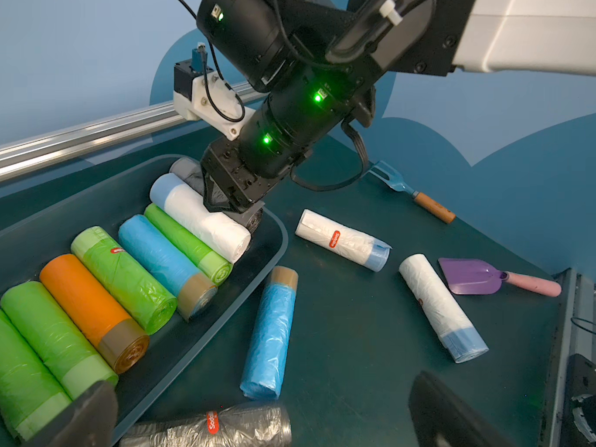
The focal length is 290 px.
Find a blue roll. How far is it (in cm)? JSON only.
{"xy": [144, 241], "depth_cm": 36.9}
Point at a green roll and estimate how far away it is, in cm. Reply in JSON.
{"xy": [30, 397], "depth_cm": 25.2}
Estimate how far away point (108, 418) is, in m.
0.087
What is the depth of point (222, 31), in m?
0.188
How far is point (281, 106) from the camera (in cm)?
21.9
